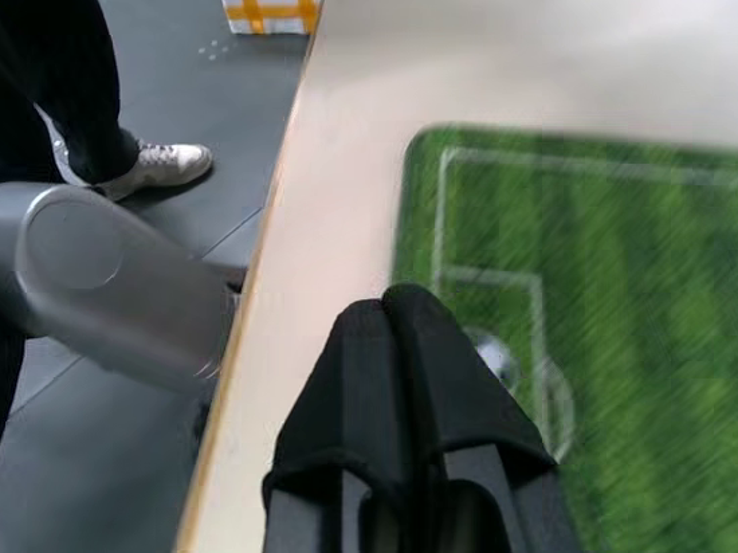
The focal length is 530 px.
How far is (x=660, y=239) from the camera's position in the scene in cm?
16.3

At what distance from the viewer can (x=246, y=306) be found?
0.150 meters

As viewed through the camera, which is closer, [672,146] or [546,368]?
[546,368]

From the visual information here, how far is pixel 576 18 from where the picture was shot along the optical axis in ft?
0.728

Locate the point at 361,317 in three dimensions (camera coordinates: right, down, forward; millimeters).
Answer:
(-1, 6, 84)

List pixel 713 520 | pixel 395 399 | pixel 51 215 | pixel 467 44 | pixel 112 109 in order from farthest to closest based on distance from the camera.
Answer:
pixel 112 109 > pixel 51 215 > pixel 467 44 > pixel 713 520 > pixel 395 399

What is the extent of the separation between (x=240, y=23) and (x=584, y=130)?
1.120 meters

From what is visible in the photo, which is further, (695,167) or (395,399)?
(695,167)

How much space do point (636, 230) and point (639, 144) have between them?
3.8 cm

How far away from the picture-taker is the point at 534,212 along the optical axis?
0.167 metres

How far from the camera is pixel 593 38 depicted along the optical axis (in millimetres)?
215

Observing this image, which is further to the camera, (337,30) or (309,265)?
(337,30)

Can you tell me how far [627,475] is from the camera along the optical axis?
0.129m

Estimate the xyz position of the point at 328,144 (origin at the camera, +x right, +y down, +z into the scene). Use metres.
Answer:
(-0.014, -0.046, 0.182)

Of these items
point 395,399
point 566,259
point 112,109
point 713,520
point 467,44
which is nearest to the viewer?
point 395,399

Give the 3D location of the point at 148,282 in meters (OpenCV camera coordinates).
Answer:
(-0.141, 0.004, 0.336)

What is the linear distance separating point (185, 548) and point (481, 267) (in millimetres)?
105

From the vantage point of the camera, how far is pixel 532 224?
16.5 centimetres

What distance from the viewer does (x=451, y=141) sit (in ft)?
0.595

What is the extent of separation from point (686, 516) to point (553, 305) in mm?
59

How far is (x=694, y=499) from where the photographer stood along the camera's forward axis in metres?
0.127

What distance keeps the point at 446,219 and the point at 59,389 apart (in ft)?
2.706

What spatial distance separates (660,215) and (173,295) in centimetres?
29.1
